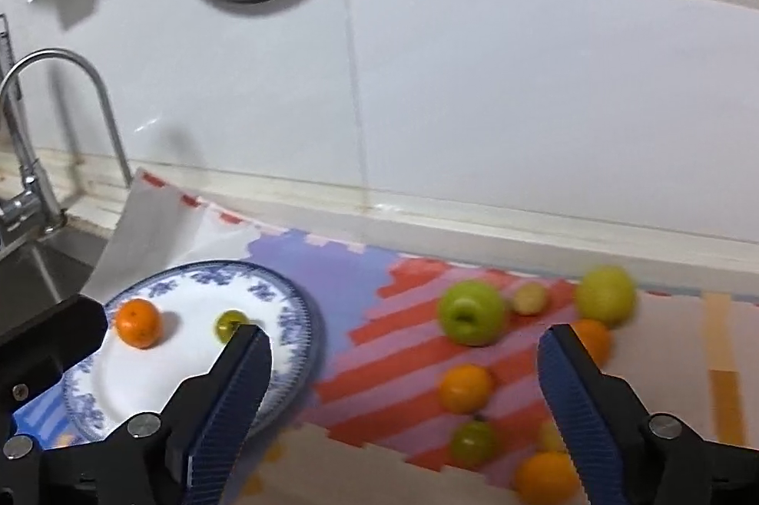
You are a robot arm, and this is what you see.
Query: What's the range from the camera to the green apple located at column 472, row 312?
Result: About 31.8 cm.
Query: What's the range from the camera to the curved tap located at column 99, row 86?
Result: About 36.2 cm.
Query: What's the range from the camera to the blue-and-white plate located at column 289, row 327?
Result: About 35.0 cm.
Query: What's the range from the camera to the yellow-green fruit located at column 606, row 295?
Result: About 31.6 cm.
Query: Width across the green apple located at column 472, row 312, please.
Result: roughly 5.2 cm
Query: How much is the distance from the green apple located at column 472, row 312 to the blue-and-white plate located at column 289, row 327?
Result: The distance is about 14.1 cm.
